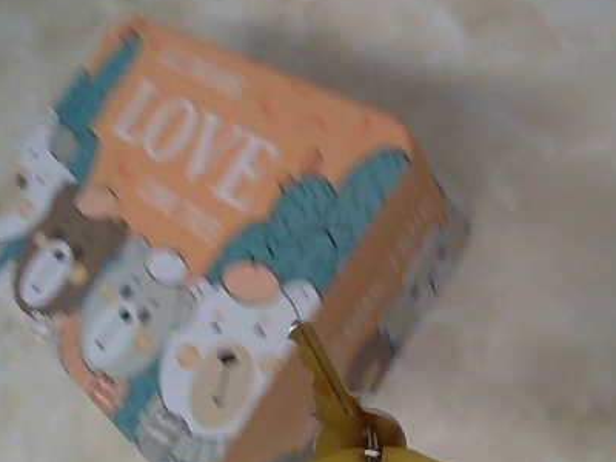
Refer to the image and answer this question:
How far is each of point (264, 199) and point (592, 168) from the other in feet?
0.411

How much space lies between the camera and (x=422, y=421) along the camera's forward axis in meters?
0.219

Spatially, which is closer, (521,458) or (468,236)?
(521,458)

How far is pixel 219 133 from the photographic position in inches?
8.73

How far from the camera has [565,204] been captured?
223mm

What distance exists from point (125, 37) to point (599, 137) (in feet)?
0.664

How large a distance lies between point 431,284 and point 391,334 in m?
0.025

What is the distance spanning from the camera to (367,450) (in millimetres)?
88

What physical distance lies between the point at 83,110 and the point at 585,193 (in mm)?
208

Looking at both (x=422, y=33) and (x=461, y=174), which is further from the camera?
(x=422, y=33)

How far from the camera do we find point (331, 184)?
0.619 feet

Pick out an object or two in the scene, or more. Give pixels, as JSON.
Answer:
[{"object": "key", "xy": [322, 378]}]

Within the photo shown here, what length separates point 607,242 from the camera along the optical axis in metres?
0.210

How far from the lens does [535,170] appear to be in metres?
0.234

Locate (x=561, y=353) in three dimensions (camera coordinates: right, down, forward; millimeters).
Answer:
(89, 43, 204)

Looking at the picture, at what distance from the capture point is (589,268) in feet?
0.687

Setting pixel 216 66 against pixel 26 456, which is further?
pixel 26 456

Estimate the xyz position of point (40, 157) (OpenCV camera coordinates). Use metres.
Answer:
(-0.113, -0.031, 0.270)
